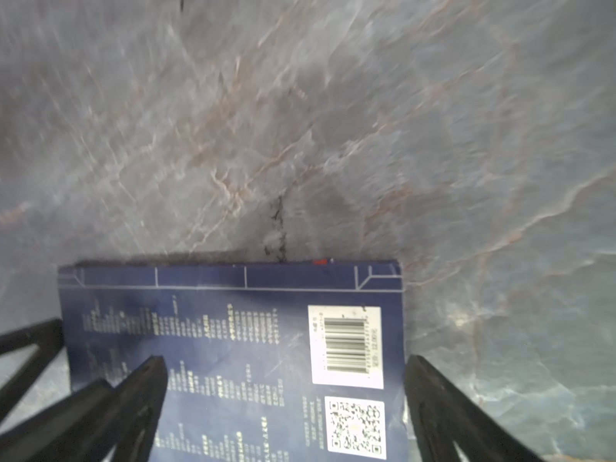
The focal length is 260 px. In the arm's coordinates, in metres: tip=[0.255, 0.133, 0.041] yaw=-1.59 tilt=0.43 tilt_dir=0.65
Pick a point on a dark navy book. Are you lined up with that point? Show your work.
Dark navy book: at (279, 342)
Spot straight below the gripper: (294, 337)
Gap right in the image ≈ -0.008 m
Gap up in the image ≈ -0.003 m
Image right, in the arm's axes = (cos(yaw), sin(yaw)) = (cos(-1.59), sin(-1.59)) = (-0.019, -1.000)
Image up, in the arm's axes = (-sin(yaw), cos(yaw)) = (1.000, -0.019)
Move = gap right · image right + gap up · image up = -0.008 · (-0.019, -1.000) + (-0.003) · (1.000, -0.019) = (-0.003, 0.008) m
Target = tip + move = (0.255, 0.133) + (-0.003, 0.008) = (0.252, 0.141) m
Distance to move = √((-0.003)² + 0.008²) = 0.009 m
Lined up (within 0.02 m)? 0.009 < 0.02, so yes
